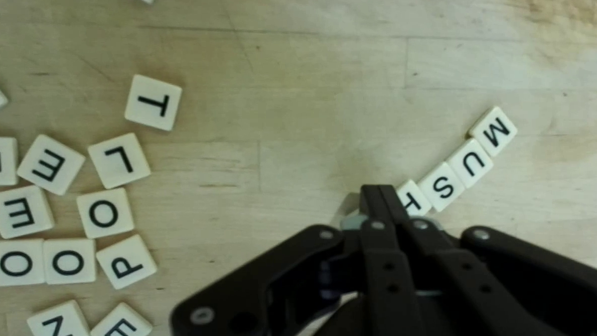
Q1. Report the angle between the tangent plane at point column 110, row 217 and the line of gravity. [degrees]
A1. 89

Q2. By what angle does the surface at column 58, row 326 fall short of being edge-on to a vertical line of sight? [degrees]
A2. 89

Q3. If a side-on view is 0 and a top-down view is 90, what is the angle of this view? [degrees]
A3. 78

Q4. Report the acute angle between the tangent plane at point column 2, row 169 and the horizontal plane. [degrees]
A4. 2

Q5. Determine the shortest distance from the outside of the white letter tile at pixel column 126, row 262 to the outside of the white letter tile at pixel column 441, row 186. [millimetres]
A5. 126

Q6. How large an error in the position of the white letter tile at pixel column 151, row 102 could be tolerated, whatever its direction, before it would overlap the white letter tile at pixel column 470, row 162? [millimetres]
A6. 126

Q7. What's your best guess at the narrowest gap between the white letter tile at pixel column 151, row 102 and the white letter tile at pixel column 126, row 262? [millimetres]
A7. 46

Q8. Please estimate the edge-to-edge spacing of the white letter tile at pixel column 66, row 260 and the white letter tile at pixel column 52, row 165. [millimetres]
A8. 19

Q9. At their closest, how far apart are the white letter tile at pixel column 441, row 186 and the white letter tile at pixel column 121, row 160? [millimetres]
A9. 122

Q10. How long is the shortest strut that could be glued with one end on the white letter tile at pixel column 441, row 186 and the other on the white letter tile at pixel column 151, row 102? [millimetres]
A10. 115

